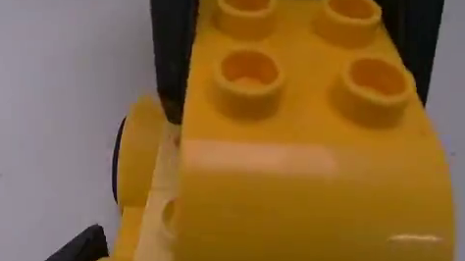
the yellow top block near <309, 232> horizontal offset from tool tip = right by 0.9 cm
